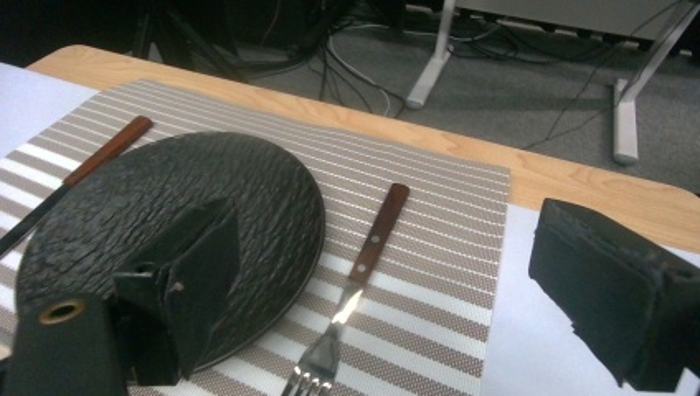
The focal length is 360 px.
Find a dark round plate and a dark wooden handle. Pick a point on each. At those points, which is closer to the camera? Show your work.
Dark round plate: pixel (195, 169), depth ≈ 30.7 cm
Dark wooden handle: pixel (139, 126), depth ≈ 35.5 cm
Comparison: 30.7 < 35.5
Closer to the camera: dark round plate
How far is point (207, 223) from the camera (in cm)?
7.7
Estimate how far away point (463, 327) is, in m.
0.23
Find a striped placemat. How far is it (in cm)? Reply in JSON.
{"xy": [416, 330], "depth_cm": 23.4}
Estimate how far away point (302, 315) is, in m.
0.24
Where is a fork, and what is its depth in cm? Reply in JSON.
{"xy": [312, 378], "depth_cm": 21.5}
